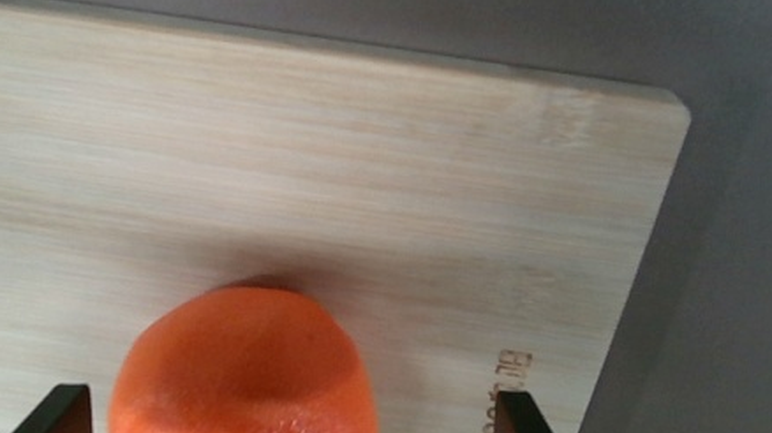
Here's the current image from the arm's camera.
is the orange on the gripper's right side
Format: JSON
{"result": false}
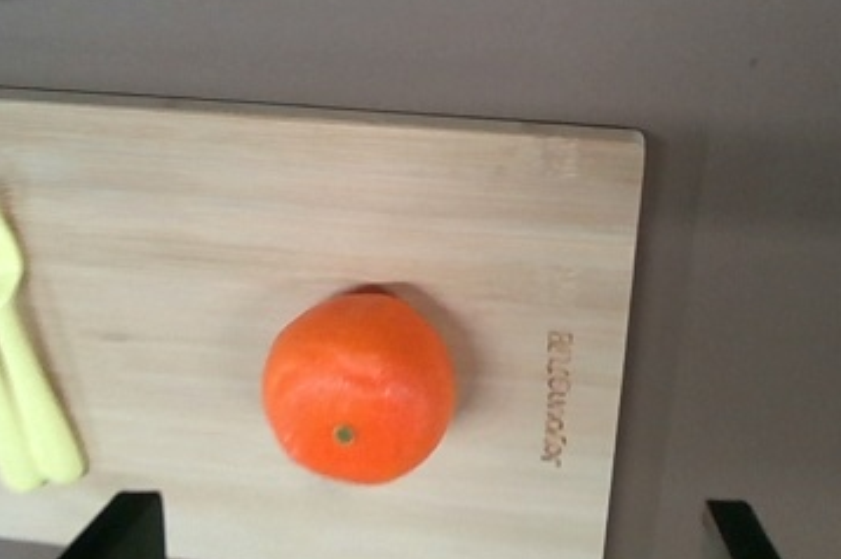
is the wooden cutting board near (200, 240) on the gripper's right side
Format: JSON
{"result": false}
